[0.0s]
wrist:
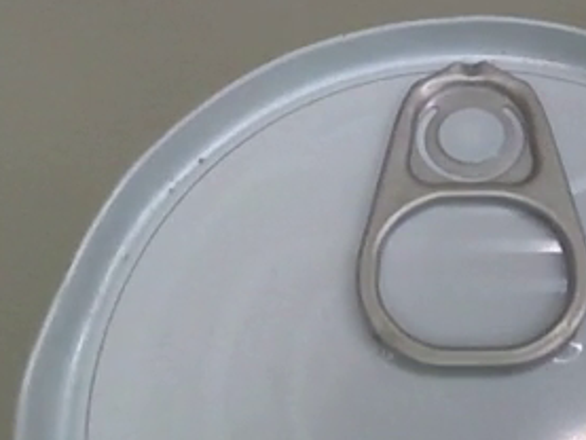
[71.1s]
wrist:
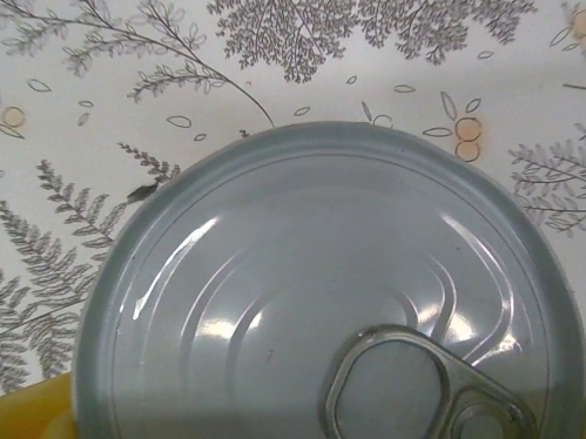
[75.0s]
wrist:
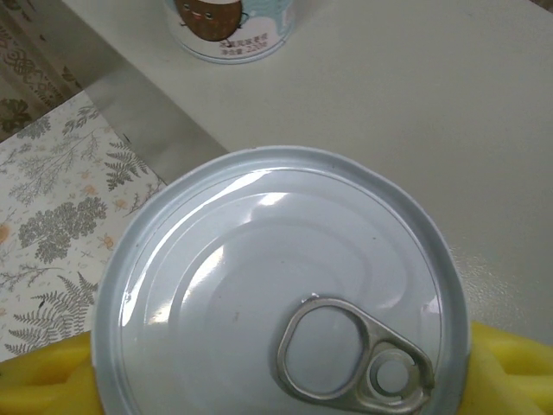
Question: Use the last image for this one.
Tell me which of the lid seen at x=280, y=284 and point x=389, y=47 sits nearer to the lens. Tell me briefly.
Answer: That would be the lid seen at x=280, y=284.

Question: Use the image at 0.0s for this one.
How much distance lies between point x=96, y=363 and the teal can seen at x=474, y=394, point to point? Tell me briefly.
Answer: About 33 millimeters, straight-line.

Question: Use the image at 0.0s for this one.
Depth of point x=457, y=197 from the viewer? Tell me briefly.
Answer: It's roughly 77 millimeters from the lens.

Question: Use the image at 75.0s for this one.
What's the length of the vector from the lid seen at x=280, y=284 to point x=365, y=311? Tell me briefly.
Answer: About 18 millimeters, straight-line.

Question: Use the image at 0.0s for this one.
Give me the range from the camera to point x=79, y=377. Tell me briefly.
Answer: I'd estimate 76 millimeters.

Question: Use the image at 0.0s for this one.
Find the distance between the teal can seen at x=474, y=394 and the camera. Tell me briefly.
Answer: The teal can seen at x=474, y=394 sits about 70 millimeters away.

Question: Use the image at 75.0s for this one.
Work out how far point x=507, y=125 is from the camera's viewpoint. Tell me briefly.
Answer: The depth is 177 millimeters.

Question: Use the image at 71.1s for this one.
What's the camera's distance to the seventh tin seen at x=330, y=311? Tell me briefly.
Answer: 69 millimeters, roughly.

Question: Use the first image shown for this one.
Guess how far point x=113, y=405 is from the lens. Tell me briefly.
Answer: Close to 75 millimeters.

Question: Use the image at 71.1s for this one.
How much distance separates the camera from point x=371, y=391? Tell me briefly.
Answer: It's roughly 68 millimeters from the lens.

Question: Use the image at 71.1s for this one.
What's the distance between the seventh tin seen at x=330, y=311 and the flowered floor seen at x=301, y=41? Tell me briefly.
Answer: It's about 124 millimeters.

